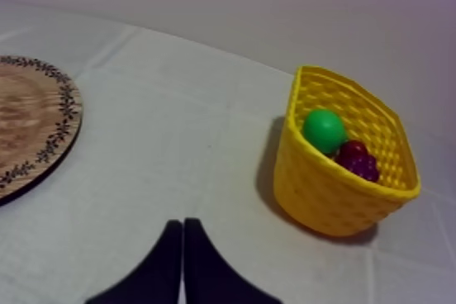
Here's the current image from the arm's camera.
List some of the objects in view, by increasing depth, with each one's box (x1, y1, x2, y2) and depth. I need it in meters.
- yellow basket: [273, 66, 420, 236], 0.293 m
- green ball: [302, 109, 347, 154], 0.407 m
- red fruit: [340, 140, 368, 158], 0.409 m

